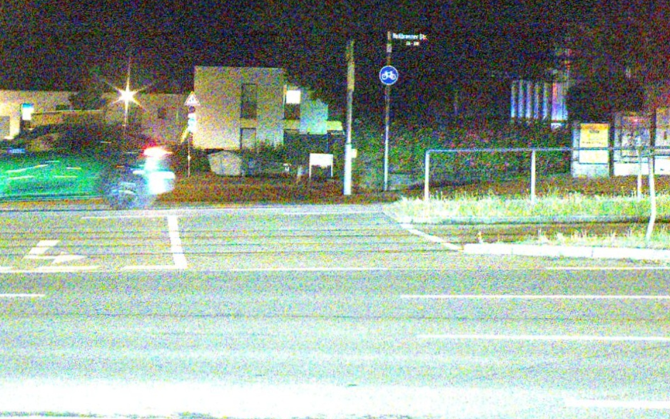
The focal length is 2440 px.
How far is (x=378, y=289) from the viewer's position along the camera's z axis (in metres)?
21.2

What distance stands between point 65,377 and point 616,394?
10.5 feet

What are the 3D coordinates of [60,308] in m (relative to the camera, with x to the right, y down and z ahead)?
(-2.15, 0.77, 19.18)

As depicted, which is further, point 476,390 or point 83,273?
point 83,273

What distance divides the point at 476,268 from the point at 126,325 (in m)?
6.51

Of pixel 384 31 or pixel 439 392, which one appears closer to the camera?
pixel 439 392

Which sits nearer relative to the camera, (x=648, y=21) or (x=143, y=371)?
(x=143, y=371)

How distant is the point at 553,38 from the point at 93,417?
1835 inches

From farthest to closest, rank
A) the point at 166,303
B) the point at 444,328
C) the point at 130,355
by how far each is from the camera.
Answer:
1. the point at 166,303
2. the point at 444,328
3. the point at 130,355

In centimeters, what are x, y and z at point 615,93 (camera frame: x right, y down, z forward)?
(704, -290, 6142)

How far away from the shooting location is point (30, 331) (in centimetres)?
1719

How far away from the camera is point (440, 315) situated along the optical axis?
742 inches

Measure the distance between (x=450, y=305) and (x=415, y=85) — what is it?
4103cm

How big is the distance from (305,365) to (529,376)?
1.53 m

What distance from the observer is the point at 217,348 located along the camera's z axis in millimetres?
16291

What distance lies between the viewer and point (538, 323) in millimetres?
18244

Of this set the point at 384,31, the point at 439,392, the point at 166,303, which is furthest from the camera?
the point at 384,31

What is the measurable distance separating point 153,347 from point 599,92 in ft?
152

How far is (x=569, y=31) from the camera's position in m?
58.6

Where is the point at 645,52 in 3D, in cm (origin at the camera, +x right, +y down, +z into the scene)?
(652, -327, 5129)

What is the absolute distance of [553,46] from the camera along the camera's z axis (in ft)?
193

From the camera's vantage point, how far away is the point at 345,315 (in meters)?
18.8

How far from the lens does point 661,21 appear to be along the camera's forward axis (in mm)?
51605
